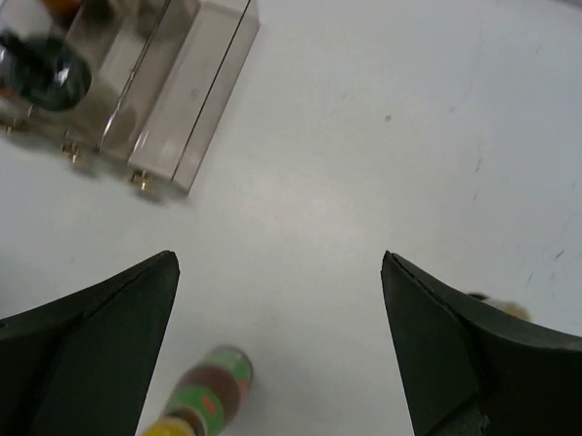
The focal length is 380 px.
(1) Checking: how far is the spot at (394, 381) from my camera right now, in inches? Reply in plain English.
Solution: Looking through the camera, the spot at (394, 381) is about 15.0 inches away.
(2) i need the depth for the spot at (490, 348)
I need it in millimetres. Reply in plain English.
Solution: The spot at (490, 348) has a depth from the camera of 67 millimetres.
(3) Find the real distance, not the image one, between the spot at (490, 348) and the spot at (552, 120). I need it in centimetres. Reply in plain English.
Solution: From the spot at (490, 348) to the spot at (552, 120) it is 45.4 centimetres.
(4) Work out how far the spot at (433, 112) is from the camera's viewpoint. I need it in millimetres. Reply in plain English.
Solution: The spot at (433, 112) lies at roughly 422 millimetres from the camera.
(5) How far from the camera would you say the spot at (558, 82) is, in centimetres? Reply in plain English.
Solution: Seen from the camera, the spot at (558, 82) lies at a depth of 42.5 centimetres.
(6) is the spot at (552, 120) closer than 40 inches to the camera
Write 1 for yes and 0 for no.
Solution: 1
